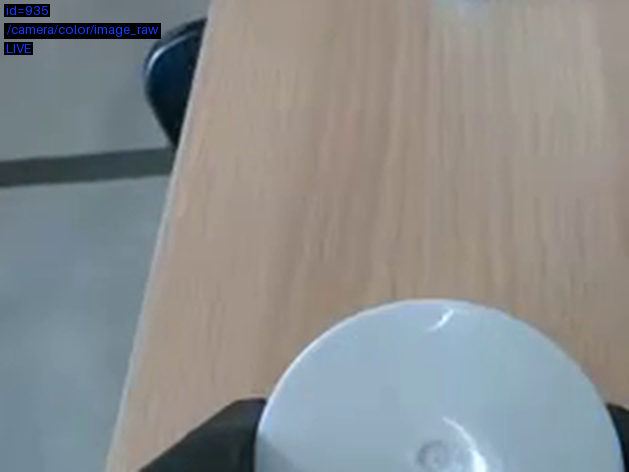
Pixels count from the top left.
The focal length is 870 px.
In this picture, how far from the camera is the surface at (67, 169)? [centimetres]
around 171.9cm
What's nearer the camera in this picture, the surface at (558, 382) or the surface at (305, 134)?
the surface at (558, 382)
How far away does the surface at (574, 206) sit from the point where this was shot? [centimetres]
around 20.0cm
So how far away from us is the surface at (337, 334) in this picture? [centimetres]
around 9.7cm
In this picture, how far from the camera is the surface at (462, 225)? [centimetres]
around 20.5cm
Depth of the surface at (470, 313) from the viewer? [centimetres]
around 9.6cm
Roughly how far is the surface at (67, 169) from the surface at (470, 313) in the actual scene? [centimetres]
around 170.1cm
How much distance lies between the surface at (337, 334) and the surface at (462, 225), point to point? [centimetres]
around 11.4cm
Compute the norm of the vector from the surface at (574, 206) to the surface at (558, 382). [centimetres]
around 11.8cm
